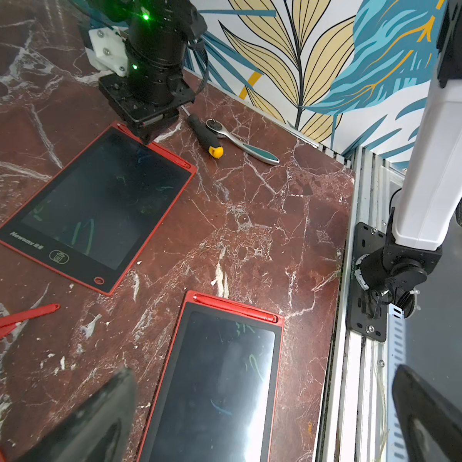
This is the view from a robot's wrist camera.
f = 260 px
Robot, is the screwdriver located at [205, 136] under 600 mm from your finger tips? Yes
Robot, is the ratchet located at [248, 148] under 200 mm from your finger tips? No
